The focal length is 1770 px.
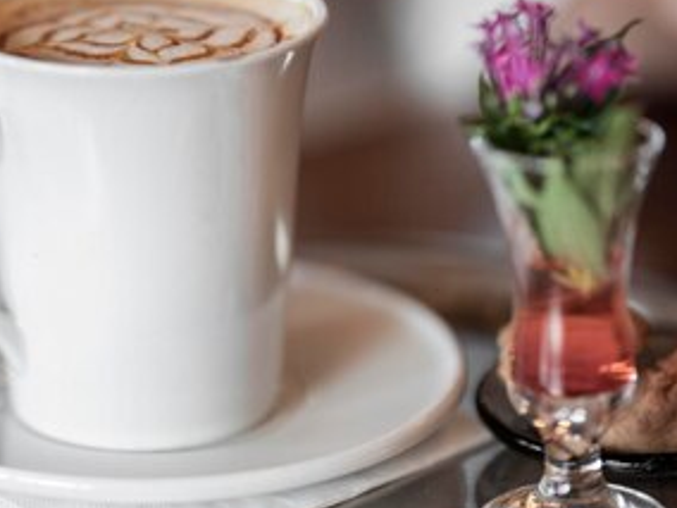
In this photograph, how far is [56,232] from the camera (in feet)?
1.77

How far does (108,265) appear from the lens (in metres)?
0.54

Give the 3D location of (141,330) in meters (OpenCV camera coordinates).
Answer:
(-0.06, 0.02, 0.55)

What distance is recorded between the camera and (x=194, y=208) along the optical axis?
534 mm

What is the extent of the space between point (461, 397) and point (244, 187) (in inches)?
4.4

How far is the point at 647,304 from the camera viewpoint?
71 centimetres

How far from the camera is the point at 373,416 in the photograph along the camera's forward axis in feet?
1.91

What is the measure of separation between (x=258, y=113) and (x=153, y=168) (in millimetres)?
37

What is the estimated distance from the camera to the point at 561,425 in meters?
0.51

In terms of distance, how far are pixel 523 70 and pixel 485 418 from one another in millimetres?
155

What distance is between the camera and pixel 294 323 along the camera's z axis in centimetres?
66

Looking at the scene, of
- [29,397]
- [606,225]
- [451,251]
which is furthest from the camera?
[451,251]

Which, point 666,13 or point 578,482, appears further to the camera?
point 666,13

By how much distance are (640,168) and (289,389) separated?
18cm

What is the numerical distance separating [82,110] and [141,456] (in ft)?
0.38

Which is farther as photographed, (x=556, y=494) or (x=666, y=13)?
(x=666, y=13)

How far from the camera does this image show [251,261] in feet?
1.83

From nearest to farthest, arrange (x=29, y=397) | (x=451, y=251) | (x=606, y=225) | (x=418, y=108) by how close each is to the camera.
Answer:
(x=606, y=225), (x=29, y=397), (x=451, y=251), (x=418, y=108)

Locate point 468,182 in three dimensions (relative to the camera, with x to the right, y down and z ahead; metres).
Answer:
(0.07, -0.04, 0.90)

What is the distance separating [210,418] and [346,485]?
0.05m

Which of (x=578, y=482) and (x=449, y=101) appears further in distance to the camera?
(x=449, y=101)

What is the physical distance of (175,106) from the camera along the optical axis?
1.68 feet

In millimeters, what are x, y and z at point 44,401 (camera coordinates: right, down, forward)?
(-95, 48, 566)
